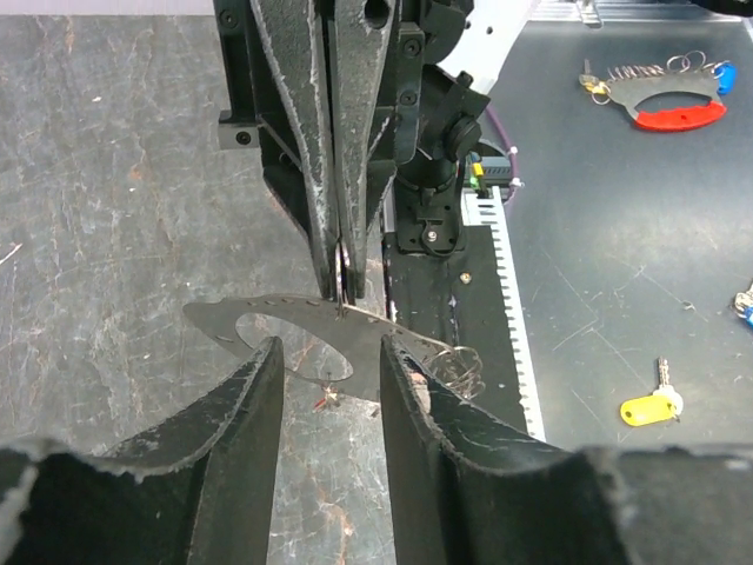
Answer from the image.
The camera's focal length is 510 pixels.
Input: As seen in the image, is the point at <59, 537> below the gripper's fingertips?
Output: yes
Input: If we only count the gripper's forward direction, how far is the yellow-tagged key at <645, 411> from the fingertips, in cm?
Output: 12 cm
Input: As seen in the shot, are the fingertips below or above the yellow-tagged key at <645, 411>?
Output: above
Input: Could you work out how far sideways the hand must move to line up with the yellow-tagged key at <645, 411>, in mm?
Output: right 278 mm
